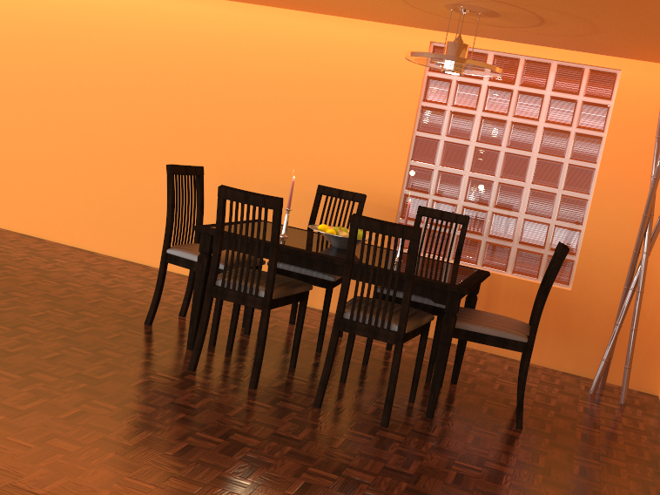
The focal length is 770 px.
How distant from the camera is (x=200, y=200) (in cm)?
400

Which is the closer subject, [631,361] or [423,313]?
[423,313]

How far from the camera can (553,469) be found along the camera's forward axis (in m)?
2.90

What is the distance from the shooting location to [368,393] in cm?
341

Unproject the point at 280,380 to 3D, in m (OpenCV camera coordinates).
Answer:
(-0.21, 0.58, 3.37)

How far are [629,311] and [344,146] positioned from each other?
191cm

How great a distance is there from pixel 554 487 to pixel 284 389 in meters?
1.16

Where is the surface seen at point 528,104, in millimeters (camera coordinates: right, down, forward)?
(1126, -814, 4350)

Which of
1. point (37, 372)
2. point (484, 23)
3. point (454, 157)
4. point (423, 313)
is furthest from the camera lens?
point (454, 157)

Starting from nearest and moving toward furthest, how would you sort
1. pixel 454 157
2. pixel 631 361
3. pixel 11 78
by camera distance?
pixel 631 361 < pixel 454 157 < pixel 11 78

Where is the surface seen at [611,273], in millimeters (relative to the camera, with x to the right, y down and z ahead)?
(1575, 143, 4254)

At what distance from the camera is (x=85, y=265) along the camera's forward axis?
16.1 feet

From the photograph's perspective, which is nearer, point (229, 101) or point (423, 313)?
point (423, 313)

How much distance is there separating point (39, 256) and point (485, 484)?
3363 millimetres

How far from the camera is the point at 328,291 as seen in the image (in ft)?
12.7

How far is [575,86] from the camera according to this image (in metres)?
4.25

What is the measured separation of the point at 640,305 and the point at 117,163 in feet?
11.2

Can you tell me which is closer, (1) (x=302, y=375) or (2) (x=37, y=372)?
(2) (x=37, y=372)

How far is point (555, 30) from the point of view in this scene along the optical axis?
11.2 ft

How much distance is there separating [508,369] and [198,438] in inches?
83.9

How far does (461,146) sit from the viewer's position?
14.7ft

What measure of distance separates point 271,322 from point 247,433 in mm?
1610

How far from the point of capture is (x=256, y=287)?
321 cm
